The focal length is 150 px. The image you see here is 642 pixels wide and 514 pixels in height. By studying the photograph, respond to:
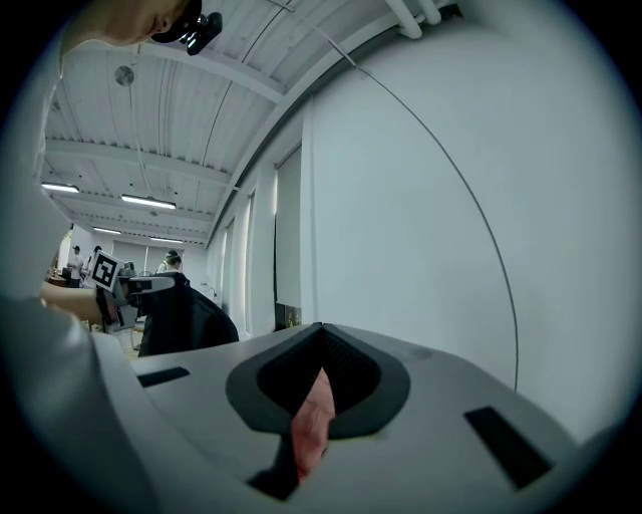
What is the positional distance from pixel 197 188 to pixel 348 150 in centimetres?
335.8

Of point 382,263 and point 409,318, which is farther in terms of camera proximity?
point 382,263

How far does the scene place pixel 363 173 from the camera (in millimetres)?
601

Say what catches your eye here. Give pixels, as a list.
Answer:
- bag (182, 317)

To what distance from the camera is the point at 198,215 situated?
344.7cm

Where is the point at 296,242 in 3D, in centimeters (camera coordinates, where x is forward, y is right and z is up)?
(127.6, -22.7, 9.3)

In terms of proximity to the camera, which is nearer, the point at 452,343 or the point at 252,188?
the point at 452,343

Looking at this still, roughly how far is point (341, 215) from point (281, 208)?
106.1 centimetres

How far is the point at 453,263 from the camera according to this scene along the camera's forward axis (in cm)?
34.9

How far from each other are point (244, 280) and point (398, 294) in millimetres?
2268

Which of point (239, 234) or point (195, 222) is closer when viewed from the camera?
point (239, 234)

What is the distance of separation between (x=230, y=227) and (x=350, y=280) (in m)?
3.636

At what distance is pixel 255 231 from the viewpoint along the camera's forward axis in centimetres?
146.2

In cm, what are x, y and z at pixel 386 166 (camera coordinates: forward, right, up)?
(52.2, 25.0, 34.3)

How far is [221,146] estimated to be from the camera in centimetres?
161.6

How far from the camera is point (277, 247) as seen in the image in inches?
60.53

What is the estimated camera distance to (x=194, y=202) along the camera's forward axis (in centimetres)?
294.2

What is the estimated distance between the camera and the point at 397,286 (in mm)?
466
